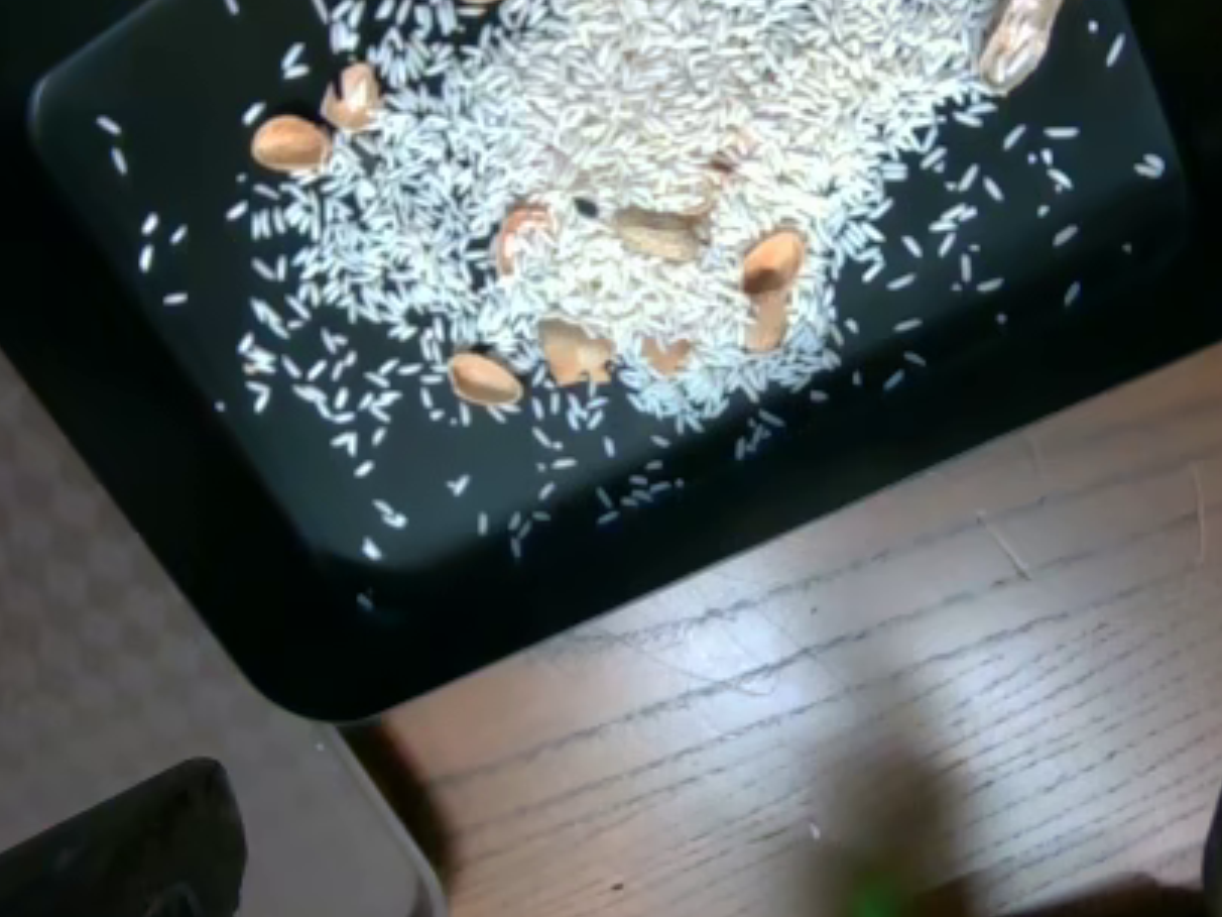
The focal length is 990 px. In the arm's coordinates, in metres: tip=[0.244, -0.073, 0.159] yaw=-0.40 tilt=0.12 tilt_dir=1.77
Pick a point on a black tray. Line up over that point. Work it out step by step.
Black tray: at (31, 40)
Going straight down, the gripper lands at: (759, 416)
Error right in the picture ~ -0.172 m
Error up in the picture ~ 0.089 m
Picture right, in the arm's axes = (cos(yaw), sin(yaw)) = (cos(-0.40), sin(-0.40)) = (0.921, -0.389)
Picture up, in the arm's axes = (-sin(yaw), cos(yaw)) = (0.389, 0.921)
Move = error right * picture right + error up * picture up = -0.172 * (0.921, -0.389) + 0.089 * (0.389, 0.921) = (-0.124, 0.149) m
New position = tip + move = (0.244, -0.073) + (-0.124, 0.149) = (0.120, 0.076) m
Length of the move = sqrt((-0.124)**2 + 0.149**2) = 0.194 m
Lined up before the move (within 0.02 m)? 0.194 >= 0.02, so no
